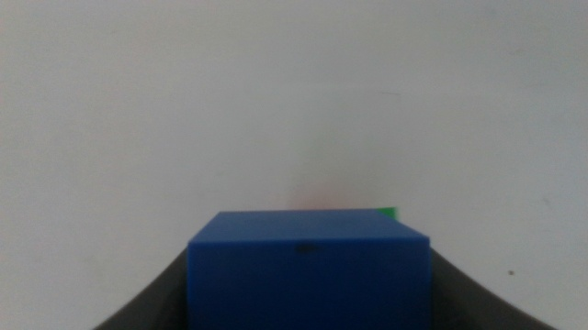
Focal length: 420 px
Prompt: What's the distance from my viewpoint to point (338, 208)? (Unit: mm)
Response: Roughly 302 mm from the viewpoint.

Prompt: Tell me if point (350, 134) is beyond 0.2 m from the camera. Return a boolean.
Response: true

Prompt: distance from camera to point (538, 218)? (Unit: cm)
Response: About 31.6 cm.

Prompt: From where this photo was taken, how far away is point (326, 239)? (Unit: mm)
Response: It's 94 mm away.

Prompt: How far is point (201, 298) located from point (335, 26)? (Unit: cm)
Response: The distance is about 27.6 cm.

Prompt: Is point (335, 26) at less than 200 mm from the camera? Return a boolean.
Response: false

